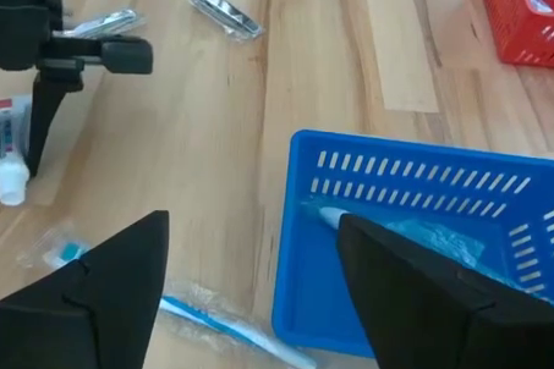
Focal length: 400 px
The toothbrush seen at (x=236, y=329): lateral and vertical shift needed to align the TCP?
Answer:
left 0.4 cm / down 10.7 cm
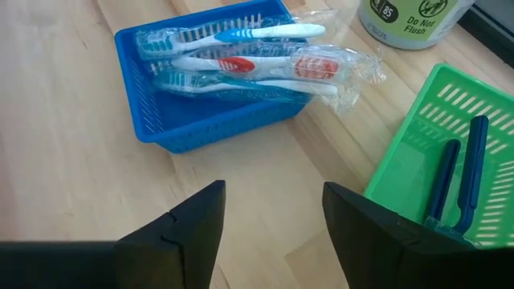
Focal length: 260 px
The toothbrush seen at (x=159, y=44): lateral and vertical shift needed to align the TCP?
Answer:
left 9.0 cm / up 5.9 cm
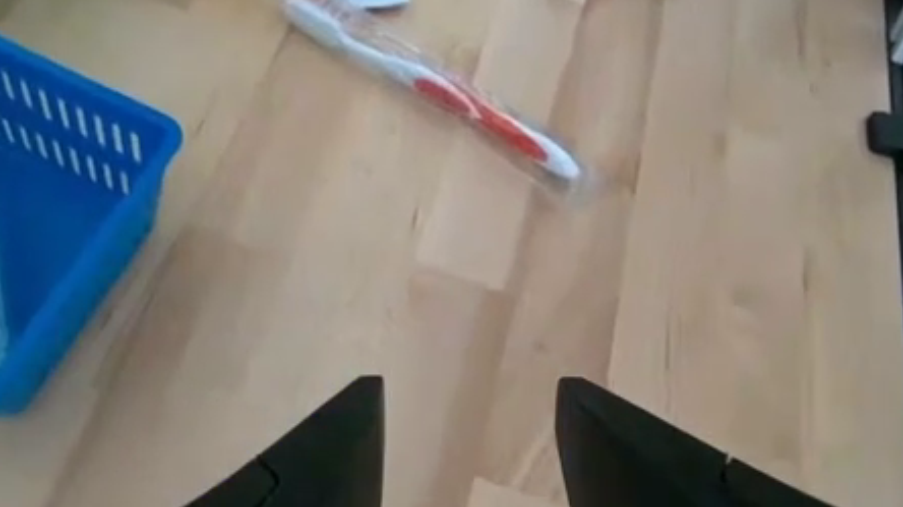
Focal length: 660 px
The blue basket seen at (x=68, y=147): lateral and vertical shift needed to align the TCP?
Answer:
left 14.0 cm / up 2.4 cm
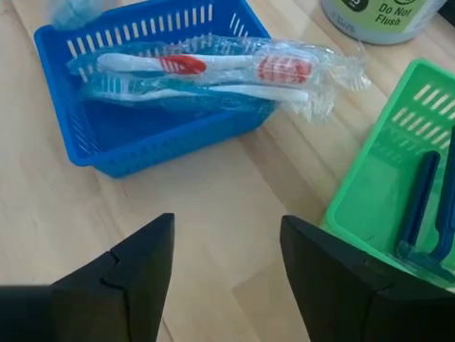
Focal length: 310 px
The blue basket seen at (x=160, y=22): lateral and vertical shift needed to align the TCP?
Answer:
left 4.6 cm / up 8.1 cm
